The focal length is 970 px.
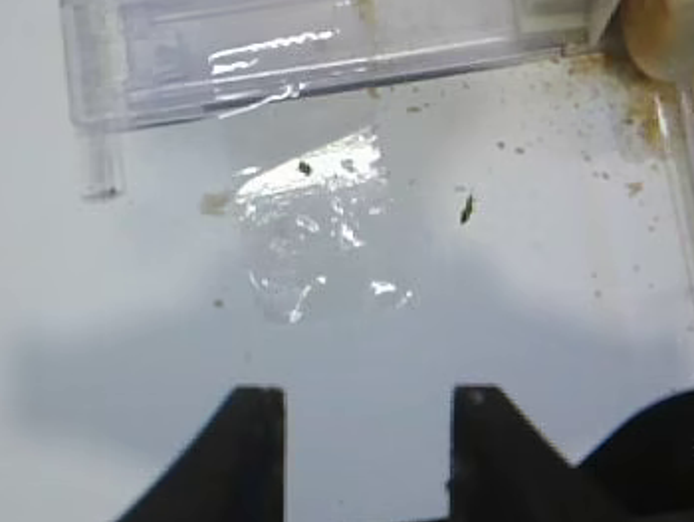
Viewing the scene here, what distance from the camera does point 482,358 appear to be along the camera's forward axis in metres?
0.27

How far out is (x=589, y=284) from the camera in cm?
27.1

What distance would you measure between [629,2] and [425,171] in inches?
2.86

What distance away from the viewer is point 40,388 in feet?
0.91

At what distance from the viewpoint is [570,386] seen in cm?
26.8

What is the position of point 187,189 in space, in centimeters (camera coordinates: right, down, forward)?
(-4.6, -2.1, 28.1)

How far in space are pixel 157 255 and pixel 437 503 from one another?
0.10 meters

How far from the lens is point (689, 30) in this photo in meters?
0.22

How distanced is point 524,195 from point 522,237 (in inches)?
0.47

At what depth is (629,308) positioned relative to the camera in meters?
0.27

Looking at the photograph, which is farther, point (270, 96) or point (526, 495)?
point (270, 96)

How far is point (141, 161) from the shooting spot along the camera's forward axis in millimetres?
282

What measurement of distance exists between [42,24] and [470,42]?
127 millimetres

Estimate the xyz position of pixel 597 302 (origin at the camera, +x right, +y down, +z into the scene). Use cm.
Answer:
(7.0, 1.2, 27.1)

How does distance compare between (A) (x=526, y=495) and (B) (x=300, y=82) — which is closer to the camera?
(A) (x=526, y=495)

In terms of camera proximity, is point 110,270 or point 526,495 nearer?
point 526,495

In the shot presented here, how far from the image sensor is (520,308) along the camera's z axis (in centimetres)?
27.1

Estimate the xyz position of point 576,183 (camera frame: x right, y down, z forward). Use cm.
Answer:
(6.5, -2.2, 27.5)

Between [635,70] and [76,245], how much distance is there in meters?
0.17

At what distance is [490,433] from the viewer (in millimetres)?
102

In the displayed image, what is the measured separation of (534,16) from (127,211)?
128mm
